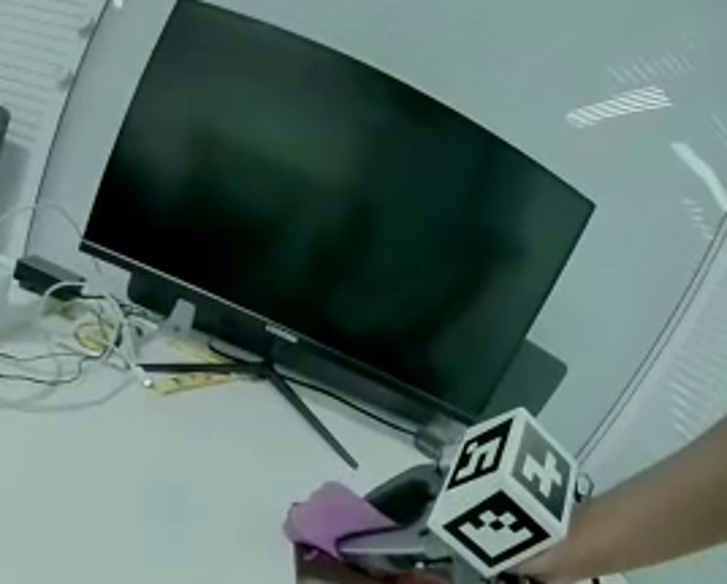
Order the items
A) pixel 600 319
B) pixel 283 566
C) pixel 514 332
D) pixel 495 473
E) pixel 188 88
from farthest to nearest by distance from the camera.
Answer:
pixel 600 319, pixel 514 332, pixel 188 88, pixel 283 566, pixel 495 473

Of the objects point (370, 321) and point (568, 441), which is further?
point (568, 441)

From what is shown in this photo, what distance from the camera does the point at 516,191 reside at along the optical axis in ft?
1.773

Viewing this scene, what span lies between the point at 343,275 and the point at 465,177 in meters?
0.199

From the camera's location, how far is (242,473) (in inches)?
15.11

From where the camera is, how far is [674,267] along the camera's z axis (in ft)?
2.654

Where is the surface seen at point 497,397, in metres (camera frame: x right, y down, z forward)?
(0.259, 0.193, 0.752)

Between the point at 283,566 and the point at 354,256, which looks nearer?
the point at 283,566

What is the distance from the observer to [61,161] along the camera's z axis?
0.601m

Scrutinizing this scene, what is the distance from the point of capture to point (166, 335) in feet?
1.970

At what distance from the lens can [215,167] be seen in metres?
0.496

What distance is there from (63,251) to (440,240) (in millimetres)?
622

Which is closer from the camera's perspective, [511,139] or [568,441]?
[511,139]

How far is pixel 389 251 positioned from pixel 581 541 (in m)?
0.388

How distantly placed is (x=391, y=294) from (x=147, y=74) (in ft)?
1.387

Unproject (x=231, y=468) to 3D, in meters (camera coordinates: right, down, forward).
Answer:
(-0.137, 0.181, 0.382)

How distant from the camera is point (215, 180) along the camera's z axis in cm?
49.9

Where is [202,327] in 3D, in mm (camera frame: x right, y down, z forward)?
(-269, 52, 654)

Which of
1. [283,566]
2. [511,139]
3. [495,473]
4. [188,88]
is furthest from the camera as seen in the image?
[511,139]

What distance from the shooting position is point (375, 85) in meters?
0.506

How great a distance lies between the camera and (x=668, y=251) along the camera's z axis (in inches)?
31.50

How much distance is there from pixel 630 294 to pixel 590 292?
0.348 feet

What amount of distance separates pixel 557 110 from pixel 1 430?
0.912 meters
